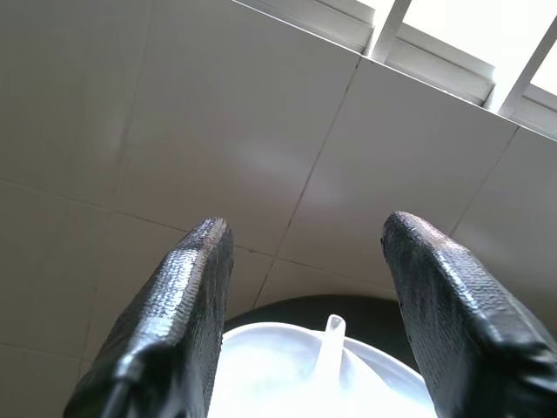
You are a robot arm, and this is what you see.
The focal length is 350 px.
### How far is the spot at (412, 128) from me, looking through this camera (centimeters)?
36.9 centimeters

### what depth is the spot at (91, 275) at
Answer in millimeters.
418 millimeters

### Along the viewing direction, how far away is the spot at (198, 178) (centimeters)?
37.2 centimeters

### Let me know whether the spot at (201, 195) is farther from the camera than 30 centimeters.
yes

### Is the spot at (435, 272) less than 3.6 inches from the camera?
yes

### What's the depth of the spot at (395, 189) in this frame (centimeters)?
39.6 centimeters

